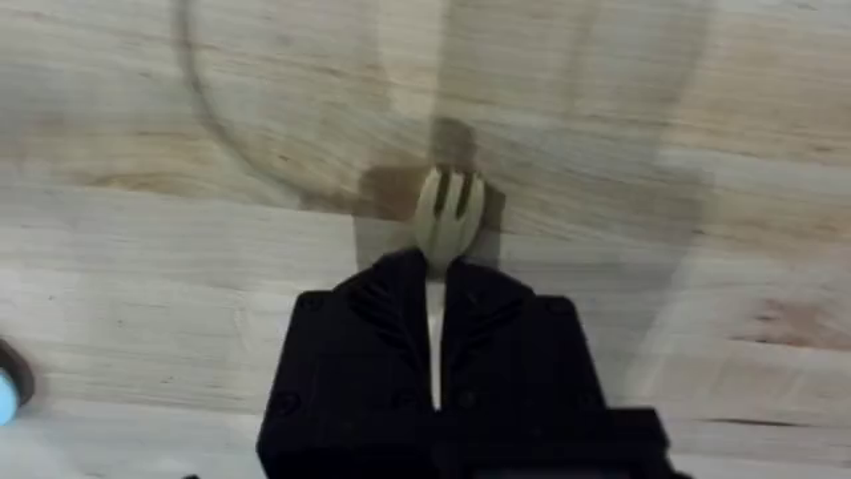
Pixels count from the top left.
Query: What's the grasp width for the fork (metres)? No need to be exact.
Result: 0.03
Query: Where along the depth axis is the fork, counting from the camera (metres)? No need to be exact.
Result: 0.20
